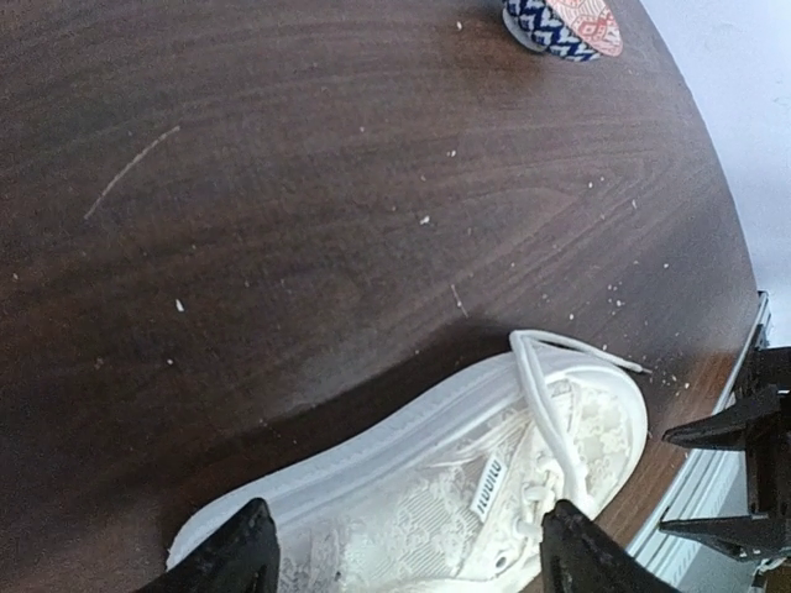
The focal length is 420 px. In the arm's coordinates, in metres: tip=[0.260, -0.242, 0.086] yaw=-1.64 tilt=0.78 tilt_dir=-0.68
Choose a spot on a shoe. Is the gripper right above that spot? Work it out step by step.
Shoe: at (433, 503)
Spot straight below the gripper: (347, 487)
Offset right in the picture ~ 0.025 m
Offset up in the picture ~ -0.005 m
Picture right, in the arm's axes = (cos(yaw), sin(yaw)) = (cos(-1.64), sin(-1.64)) = (-0.069, -0.998)
Picture up, in the arm's axes = (-sin(yaw), cos(yaw)) = (0.998, -0.069)
Move = offset right * picture right + offset up * picture up = 0.025 * (-0.069, -0.998) + (-0.005) * (0.998, -0.069) = (-0.007, -0.025) m
New position = tip + move = (0.260, -0.242) + (-0.007, -0.025) = (0.253, -0.267) m
Length of the move = sqrt((-0.007)**2 + (-0.025)**2) = 0.026 m
Lined up (within 0.02 m)? 0.026 >= 0.02, so no
